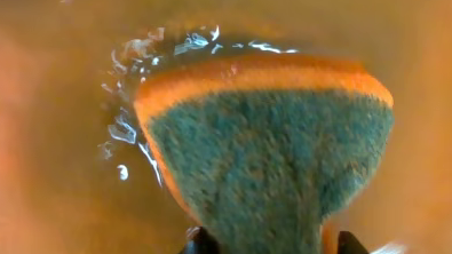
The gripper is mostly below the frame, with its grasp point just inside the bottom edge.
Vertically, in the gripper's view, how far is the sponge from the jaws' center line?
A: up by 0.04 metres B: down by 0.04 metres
A

